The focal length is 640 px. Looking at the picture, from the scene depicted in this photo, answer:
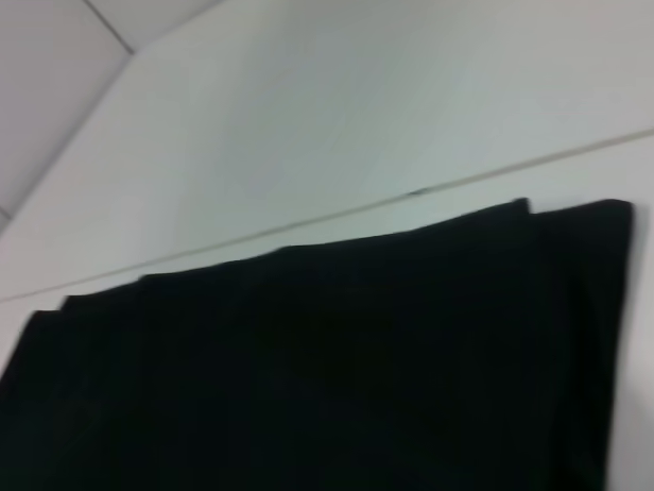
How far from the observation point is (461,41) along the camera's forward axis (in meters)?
0.549

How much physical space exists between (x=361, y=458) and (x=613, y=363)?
127 mm

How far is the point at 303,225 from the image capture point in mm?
503

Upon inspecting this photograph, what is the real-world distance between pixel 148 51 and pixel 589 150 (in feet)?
3.066

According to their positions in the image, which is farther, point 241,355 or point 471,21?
point 471,21

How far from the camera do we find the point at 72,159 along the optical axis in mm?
986

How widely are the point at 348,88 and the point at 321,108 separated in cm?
3.2

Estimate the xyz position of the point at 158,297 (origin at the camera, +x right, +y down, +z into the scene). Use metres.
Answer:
(-0.143, 0.044, 0.551)

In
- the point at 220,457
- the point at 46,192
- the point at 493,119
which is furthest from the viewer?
the point at 46,192

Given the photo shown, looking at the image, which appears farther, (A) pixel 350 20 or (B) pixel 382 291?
(A) pixel 350 20

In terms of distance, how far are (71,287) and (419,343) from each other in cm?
46.0

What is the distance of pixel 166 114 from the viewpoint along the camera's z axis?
0.873 meters

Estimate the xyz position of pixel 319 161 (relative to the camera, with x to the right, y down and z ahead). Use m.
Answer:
(-0.007, -0.073, 0.556)

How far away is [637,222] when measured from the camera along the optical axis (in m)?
0.325

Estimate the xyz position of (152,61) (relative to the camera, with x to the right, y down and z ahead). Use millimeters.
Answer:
(-290, -306, 1081)

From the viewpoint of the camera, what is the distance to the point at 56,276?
0.723m

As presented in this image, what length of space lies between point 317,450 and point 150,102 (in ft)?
2.387

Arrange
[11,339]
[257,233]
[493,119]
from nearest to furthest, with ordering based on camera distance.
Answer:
[493,119] → [257,233] → [11,339]

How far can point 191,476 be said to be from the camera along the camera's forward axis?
38.2cm

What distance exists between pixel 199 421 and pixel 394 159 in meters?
0.235

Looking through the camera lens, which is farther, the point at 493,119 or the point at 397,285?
the point at 493,119

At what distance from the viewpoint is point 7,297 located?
772mm

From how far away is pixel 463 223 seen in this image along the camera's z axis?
39.0 cm
